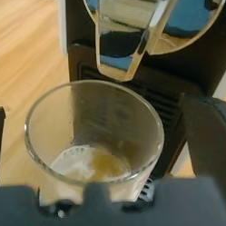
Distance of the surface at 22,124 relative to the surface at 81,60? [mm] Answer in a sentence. The direct distance between the surface at 81,60 and the surface at 22,124 works out to 134 mm.
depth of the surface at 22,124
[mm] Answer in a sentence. The distance from the camera to the surface at 22,124 is 268 mm.
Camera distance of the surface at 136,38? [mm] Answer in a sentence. From the lens, the surface at 136,38 is about 113 mm away.
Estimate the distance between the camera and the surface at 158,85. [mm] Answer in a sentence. The distance from the camera to the surface at 158,85 comes out to 154 mm.
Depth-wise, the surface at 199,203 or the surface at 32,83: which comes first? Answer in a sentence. Of the surface at 199,203 and the surface at 32,83, the camera is closer to the surface at 199,203.
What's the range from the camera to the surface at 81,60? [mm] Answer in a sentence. Along the camera's viewing axis, the surface at 81,60 is 166 mm out.
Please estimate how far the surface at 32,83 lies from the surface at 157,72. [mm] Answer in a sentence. The surface at 32,83 and the surface at 157,72 sit about 204 mm from each other.
